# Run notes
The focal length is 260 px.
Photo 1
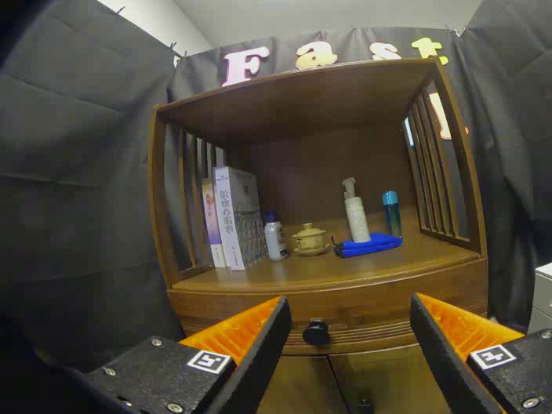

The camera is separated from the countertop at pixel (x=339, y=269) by 427 mm.
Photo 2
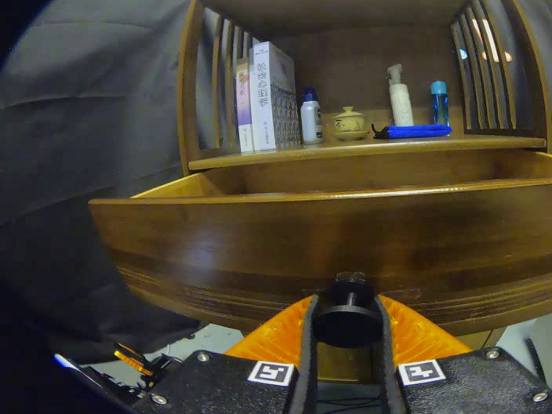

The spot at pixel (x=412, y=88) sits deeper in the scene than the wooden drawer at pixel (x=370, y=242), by 370 mm.
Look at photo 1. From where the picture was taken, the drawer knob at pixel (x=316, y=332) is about 321 mm away.
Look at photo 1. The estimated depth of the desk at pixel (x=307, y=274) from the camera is 437 mm.
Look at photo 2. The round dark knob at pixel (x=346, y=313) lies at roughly 113 mm from the camera.
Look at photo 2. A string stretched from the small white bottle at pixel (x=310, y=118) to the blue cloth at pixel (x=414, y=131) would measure 211 mm.
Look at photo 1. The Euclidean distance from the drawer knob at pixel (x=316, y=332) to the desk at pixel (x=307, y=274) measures 135 mm.
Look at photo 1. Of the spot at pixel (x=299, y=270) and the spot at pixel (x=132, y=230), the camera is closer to the spot at pixel (x=299, y=270).
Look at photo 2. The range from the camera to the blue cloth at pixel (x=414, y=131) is 403 mm.
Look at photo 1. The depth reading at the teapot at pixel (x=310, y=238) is 582 mm.
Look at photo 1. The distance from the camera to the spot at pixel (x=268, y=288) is 383 mm.
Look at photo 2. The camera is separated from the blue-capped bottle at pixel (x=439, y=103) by 424 mm.
